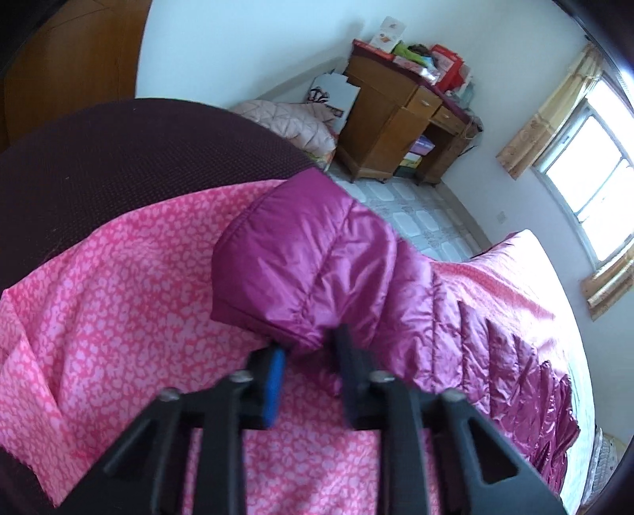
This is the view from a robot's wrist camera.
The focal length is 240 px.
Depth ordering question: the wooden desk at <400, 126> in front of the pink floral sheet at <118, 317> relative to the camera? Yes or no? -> No.
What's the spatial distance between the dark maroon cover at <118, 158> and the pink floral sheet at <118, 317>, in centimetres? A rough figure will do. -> 14 cm.
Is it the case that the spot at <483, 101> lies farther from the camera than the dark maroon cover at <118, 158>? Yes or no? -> Yes.
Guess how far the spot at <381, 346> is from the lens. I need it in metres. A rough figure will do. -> 0.12 m.
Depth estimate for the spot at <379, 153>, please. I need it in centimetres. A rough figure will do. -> 123 cm.
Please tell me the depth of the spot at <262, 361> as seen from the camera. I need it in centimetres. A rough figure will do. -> 9 cm.
